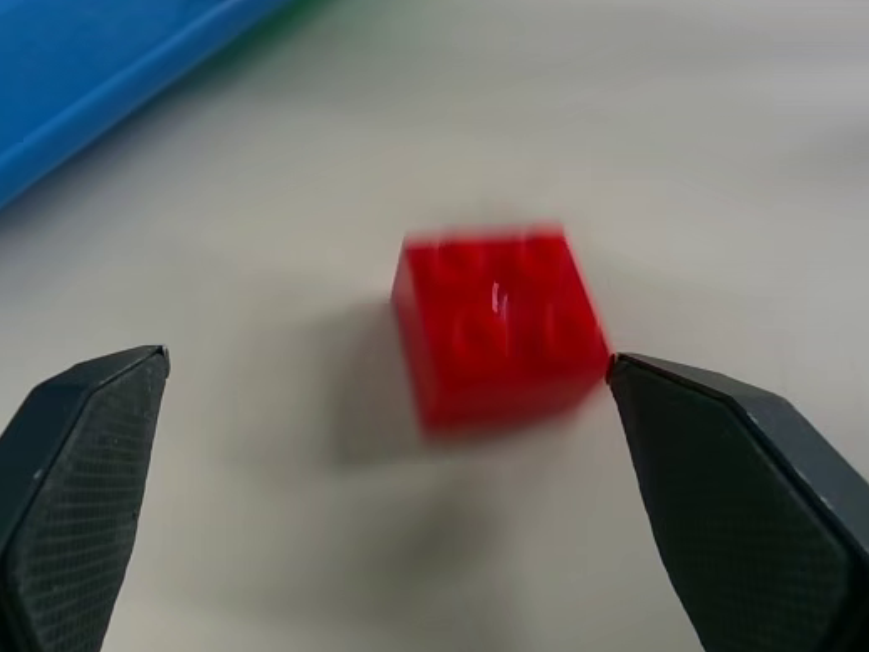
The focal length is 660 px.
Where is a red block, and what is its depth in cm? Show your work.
Position in the image: (499, 324)
Opposite edges: (480, 236), (523, 425)
Apparent size = √((523 − 480)² + (425 − 236)²) = 194 px
Physical size ≈ 3.7 cm
Distance = focal length × physical size / apparent size = 660 × 3.7 / 194 = 12.6 cm
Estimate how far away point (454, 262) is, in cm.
12.2
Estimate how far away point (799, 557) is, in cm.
6.2
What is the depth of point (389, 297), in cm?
14.2
